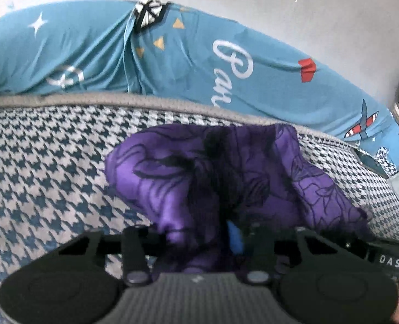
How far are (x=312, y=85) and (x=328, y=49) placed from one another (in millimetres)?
184

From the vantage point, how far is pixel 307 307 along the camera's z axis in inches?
1.57

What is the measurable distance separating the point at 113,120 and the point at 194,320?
0.226 m

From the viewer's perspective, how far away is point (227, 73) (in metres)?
0.331

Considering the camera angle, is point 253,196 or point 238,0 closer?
point 253,196

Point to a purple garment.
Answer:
[220,172]

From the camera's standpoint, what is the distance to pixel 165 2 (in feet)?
0.832

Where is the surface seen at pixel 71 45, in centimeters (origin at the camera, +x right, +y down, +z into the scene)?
(-20.6, -19.1, 24.3)

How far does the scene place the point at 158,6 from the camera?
0.253 meters

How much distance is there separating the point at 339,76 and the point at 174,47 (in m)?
0.401

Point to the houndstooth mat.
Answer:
(42, 172)

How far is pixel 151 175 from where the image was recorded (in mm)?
119

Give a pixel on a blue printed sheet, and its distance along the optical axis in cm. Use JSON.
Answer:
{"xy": [166, 57], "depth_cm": 29.6}

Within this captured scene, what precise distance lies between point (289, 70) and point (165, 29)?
0.818ft

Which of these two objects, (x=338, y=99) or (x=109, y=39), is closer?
(x=109, y=39)

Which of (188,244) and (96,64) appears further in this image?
(96,64)

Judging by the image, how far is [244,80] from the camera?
344mm

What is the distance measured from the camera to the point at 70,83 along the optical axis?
26.0cm

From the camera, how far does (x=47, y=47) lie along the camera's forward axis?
0.230m

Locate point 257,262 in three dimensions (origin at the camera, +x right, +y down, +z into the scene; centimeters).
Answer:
(2.1, 3.5, 6.4)
